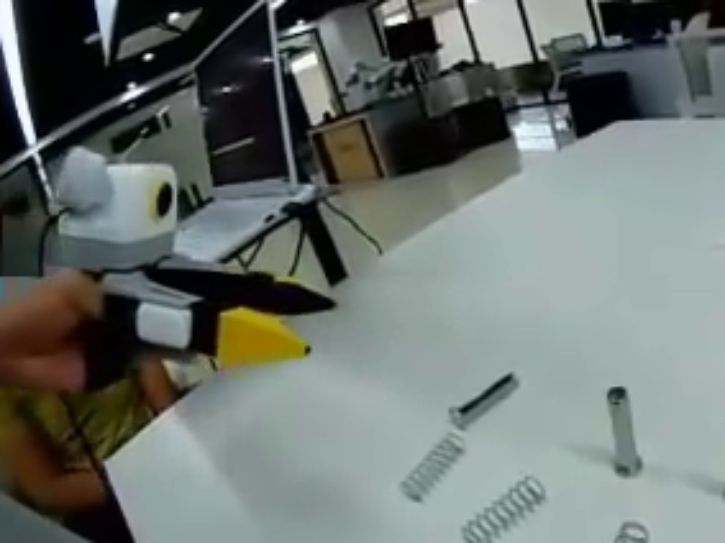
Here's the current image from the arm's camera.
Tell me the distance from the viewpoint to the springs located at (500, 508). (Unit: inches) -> The range from the camera to the springs located at (500, 508) is 11.3 in.
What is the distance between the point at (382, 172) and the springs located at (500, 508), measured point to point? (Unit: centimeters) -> Measured in 3D, the distance from the point at (382, 172) to the springs located at (500, 508) is 500.6 cm.
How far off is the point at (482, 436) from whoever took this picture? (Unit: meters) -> The z-distance from the camera to the point at (482, 436) is 0.353 m.
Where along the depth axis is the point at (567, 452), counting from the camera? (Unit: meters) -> From the viewpoint of this photo, the point at (567, 452) is 0.305 m away.
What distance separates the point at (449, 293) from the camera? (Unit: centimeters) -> The point at (449, 293) has a depth from the camera of 59.0 cm.
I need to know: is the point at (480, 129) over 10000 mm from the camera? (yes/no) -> No
